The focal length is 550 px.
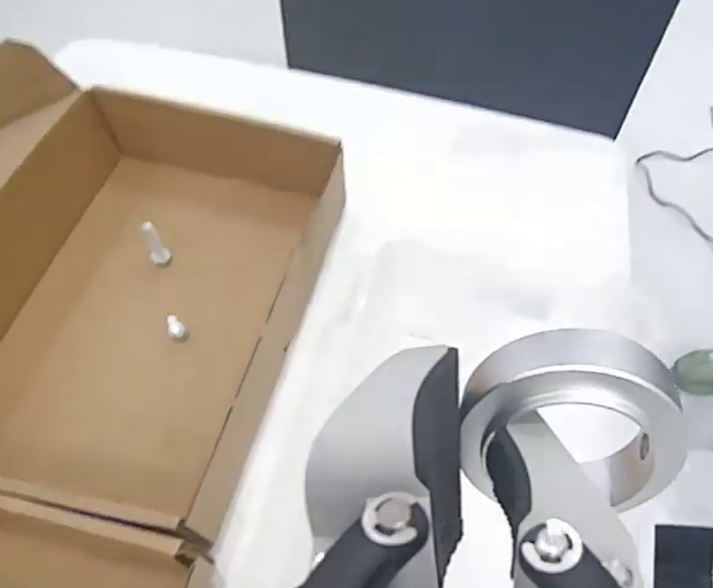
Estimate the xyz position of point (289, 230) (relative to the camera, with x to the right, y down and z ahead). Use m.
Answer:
(-0.056, -0.053, 0.512)

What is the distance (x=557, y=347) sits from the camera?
11.0 centimetres

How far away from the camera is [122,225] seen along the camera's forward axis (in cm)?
51.8

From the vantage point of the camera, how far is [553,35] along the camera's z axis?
3.696ft

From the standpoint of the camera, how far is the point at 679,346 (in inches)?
50.15

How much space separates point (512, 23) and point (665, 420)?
3.908 ft

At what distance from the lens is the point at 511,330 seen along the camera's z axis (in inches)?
17.84

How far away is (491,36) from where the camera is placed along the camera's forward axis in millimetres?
1172

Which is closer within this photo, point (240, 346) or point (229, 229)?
point (240, 346)

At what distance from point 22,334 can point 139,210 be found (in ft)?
0.46

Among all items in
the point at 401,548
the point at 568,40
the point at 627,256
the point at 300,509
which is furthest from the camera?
the point at 568,40

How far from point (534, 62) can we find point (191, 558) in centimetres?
117.2

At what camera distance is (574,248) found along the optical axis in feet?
1.66

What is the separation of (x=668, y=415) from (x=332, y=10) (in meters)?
1.27

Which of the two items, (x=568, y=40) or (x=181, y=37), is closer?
(x=568, y=40)

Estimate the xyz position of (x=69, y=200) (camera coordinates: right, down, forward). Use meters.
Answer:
(-0.228, -0.072, 0.509)

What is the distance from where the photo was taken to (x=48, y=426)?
0.41 m

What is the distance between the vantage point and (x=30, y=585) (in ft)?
1.14

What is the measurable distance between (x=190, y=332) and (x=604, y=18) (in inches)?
40.26

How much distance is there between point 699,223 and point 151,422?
5.321 ft

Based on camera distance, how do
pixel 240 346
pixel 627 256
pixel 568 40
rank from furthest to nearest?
pixel 568 40, pixel 627 256, pixel 240 346

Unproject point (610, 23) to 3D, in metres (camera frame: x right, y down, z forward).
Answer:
(0.481, -0.523, 1.073)

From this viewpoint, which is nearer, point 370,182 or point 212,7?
point 370,182
